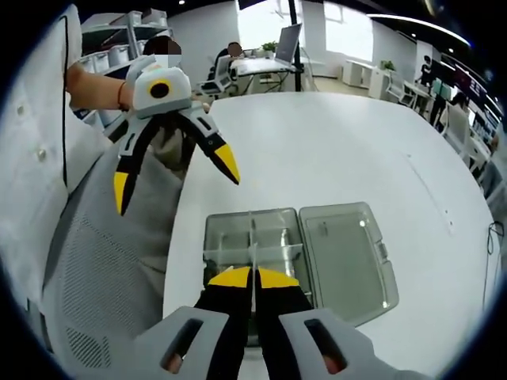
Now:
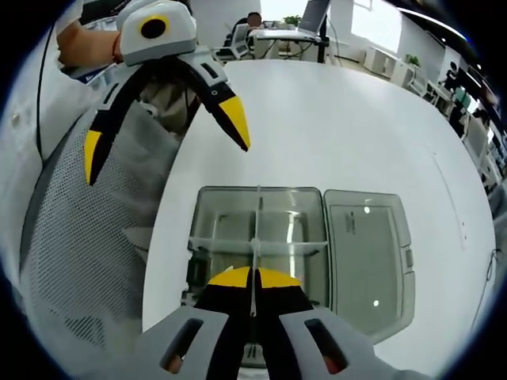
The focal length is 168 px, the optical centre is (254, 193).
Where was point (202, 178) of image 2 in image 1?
[206, 209]
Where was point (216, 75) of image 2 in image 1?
[210, 127]
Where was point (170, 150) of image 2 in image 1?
[176, 187]
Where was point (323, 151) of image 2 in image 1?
[301, 177]
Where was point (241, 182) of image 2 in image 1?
[236, 210]
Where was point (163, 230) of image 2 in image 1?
[177, 253]
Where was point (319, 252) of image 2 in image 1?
[300, 255]
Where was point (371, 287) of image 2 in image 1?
[350, 278]
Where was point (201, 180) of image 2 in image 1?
[206, 210]
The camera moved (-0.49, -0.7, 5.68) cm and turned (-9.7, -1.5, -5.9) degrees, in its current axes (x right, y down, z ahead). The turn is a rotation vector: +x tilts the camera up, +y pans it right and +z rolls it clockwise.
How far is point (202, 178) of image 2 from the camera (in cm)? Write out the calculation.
In image 1: (206, 209)
Lens distortion: small
With the camera's turn undone = (206, 209) rotated by (9.7, 1.5, 5.9) degrees = (211, 176)
Disparity in x = 211 - 202 = 9 px, too small to triangulate
Estimated depth ≈ 22.3 cm
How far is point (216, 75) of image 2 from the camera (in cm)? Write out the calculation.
In image 1: (210, 127)
Lens distortion: too large to triangulate
Estimated depth ≈ 13.1 cm
